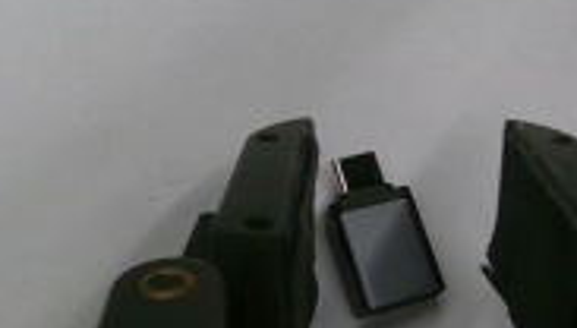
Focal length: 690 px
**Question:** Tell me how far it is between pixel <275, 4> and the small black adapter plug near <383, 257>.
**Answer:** 5.5 centimetres.

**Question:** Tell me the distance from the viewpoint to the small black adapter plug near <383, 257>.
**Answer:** 10.8 centimetres.

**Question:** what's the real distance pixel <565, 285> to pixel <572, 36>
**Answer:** 8.3 centimetres.

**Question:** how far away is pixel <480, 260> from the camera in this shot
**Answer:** 11.6 centimetres.

